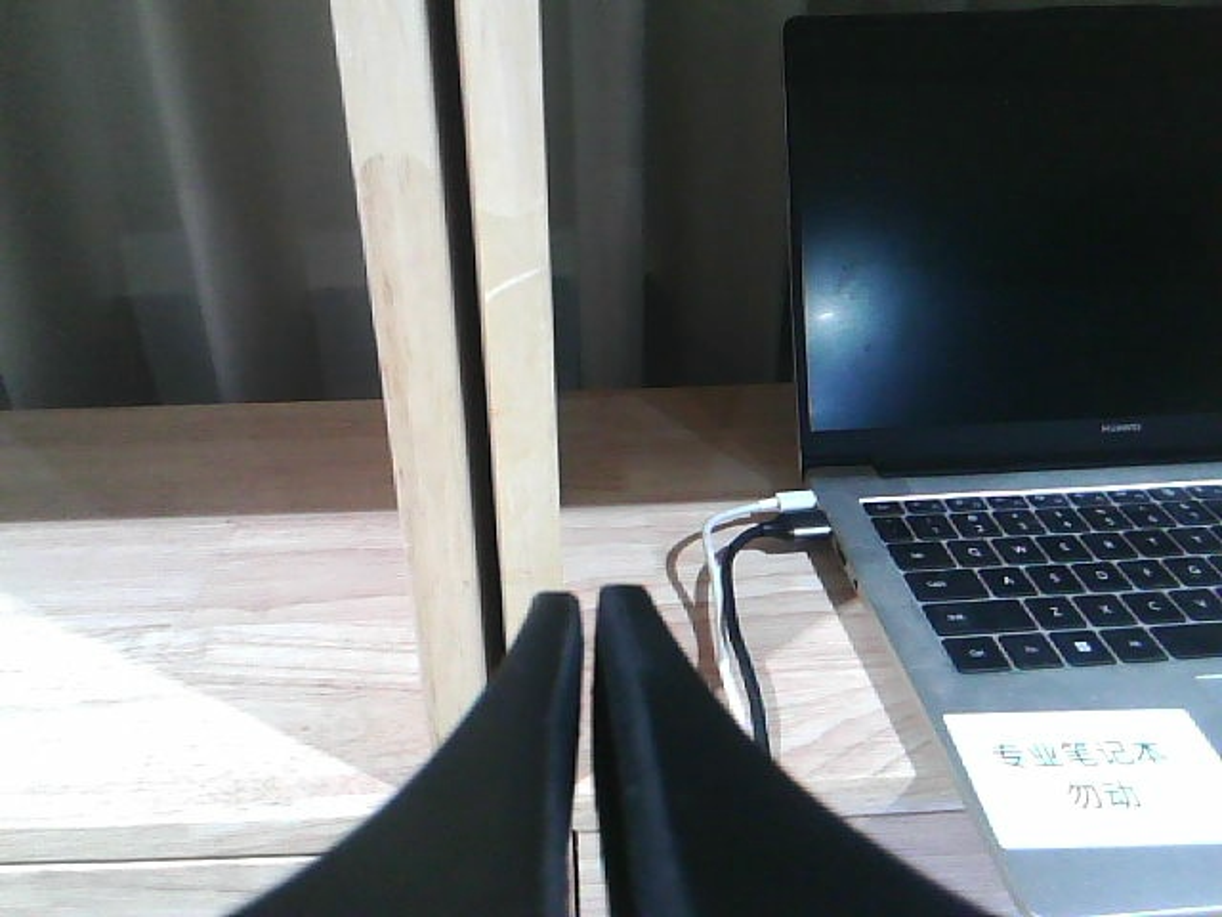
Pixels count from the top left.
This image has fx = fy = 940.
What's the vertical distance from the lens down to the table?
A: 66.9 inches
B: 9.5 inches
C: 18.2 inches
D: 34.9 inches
B: 9.5 inches
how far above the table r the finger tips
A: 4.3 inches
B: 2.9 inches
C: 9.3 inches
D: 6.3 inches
D: 6.3 inches
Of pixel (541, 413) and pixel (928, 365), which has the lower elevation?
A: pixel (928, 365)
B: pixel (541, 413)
A: pixel (928, 365)
